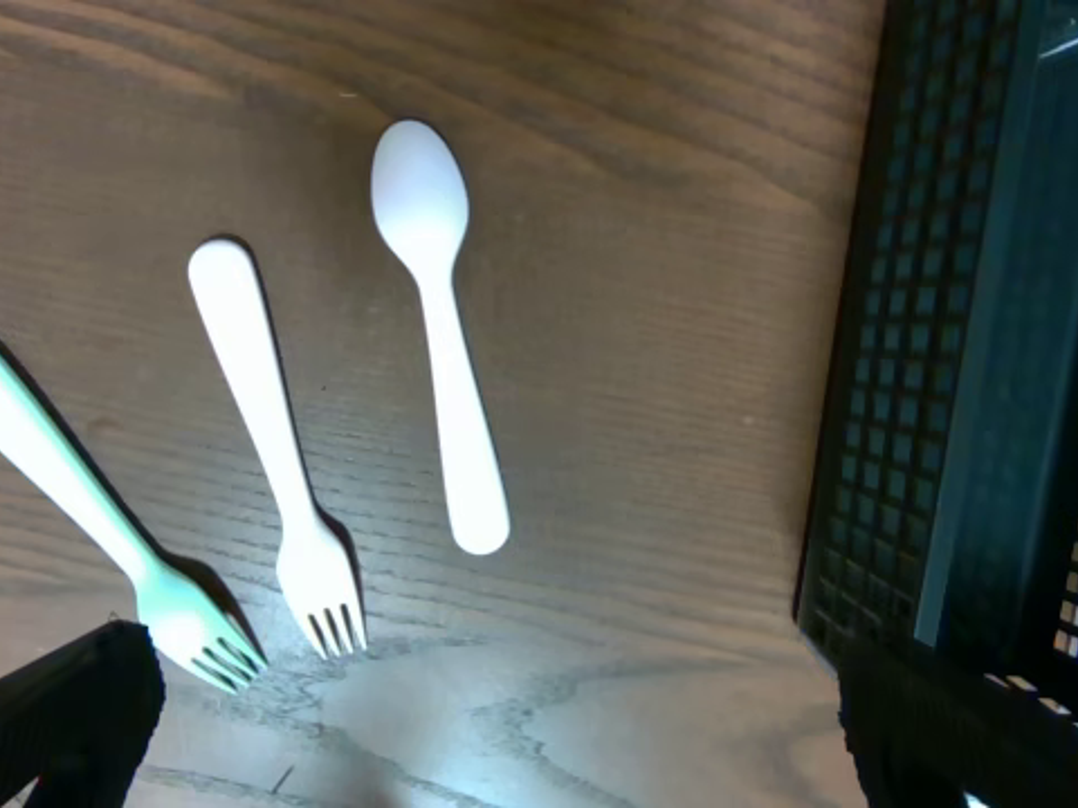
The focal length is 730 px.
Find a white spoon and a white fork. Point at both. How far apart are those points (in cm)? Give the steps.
White spoon: pixel (421, 194), depth ≈ 26.0 cm
White fork: pixel (315, 571), depth ≈ 27.2 cm
Offset across the image ≈ 14.3 cm
Depth offset = 27.2 - 26.0 = 1.2 cm
Total distance = √(offset across the image² + depth offset²) = √(14.3² + 1.2²) = 14.4 cm
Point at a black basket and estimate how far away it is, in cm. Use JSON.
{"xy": [1005, 535], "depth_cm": 30.1}
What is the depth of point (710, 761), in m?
0.304
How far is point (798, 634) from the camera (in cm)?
30.2
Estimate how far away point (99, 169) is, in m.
0.252
